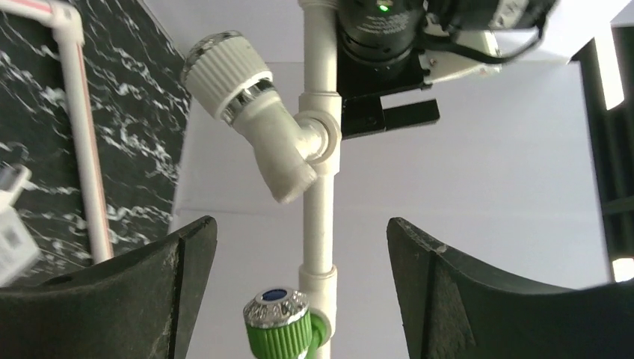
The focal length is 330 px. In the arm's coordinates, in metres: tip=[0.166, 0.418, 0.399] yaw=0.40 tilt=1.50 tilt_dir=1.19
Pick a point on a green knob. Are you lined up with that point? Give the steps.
Green knob: pixel (276, 312)
Spot straight below the gripper: left of the image
Offset right in the image ≈ 0.022 m
Offset up in the image ≈ -0.055 m
Image right, in the arm's axes = (cos(yaw), sin(yaw)) = (cos(0.40), sin(0.40)) = (0.921, 0.389)
Image up, in the arm's axes = (-sin(yaw), cos(yaw)) = (-0.389, 0.921)
Move = offset right × image right + offset up × image up = 0.022 × (0.921, 0.389) + (-0.055) × (-0.389, 0.921) = (0.042, -0.042) m
New position = tip + move = (0.166, 0.418) + (0.042, -0.042) = (0.208, 0.376) m
Length of the move = √(0.042² + (-0.042)²) = 0.059 m
Lined up (within 0.02 m)? 0.059 ≥ 0.02, so no
